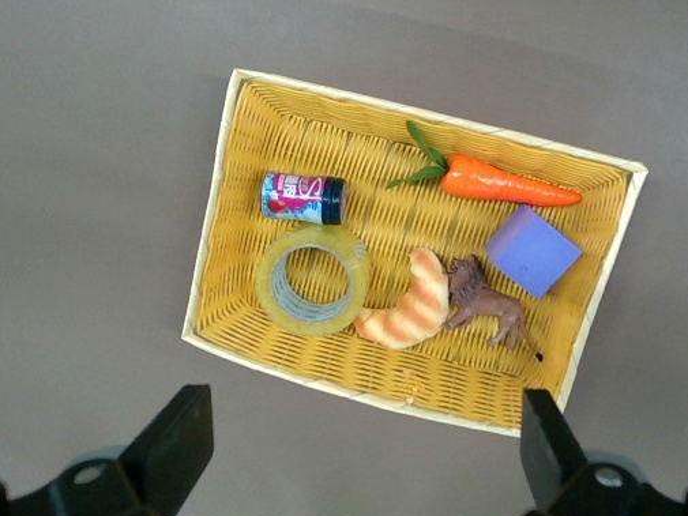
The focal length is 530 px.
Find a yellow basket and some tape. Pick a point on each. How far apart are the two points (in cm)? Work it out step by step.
Yellow basket: pixel (284, 124), depth ≈ 54.3 cm
Tape: pixel (289, 309), depth ≈ 53.7 cm
Offset in the image plane ≈ 19.0 cm
Depth offset = 54.3 - 53.7 = 0.6 cm
Straight-line distance = sqrt(offset in the image plane^2 + depth offset^2) = sqrt(19.0^2 + 0.6^2) = 19.0 cm
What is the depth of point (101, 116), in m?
0.559
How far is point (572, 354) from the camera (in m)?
0.504
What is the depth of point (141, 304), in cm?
59.0
